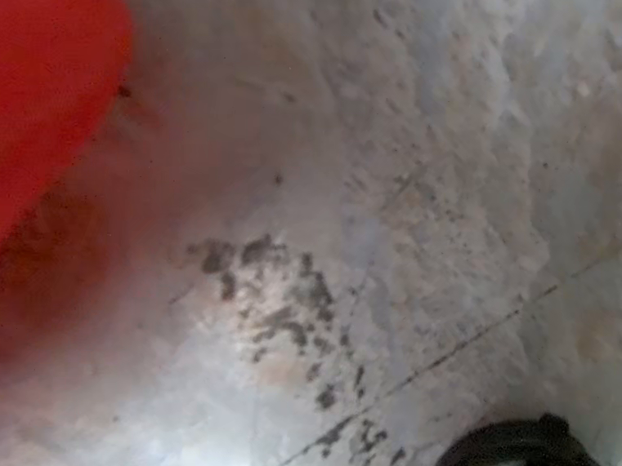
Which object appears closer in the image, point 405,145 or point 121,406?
point 405,145

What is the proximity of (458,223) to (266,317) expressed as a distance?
1.24 inches

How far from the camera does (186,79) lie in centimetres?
7.8

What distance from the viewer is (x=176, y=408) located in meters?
0.098

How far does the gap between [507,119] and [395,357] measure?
0.040 metres

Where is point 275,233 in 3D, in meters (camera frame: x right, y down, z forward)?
(-0.004, 0.000, 0.085)

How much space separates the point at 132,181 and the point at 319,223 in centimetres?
2.4

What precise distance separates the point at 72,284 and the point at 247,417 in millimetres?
31

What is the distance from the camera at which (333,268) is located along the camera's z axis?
0.280 feet

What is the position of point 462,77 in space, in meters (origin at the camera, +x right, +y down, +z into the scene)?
(0.020, -0.020, 0.071)

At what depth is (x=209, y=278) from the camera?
8.9 cm

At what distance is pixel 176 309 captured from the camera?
0.300ft

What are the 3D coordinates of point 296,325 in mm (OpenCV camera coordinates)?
(-1, 13, 90)

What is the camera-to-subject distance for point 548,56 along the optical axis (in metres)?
0.068

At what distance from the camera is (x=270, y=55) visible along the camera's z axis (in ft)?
0.247

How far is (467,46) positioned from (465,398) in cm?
5.4

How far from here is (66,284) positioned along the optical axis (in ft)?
0.303

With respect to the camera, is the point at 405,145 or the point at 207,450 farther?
the point at 207,450

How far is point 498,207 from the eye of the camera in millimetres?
77

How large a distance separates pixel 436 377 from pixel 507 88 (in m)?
0.045

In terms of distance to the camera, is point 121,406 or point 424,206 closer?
point 424,206
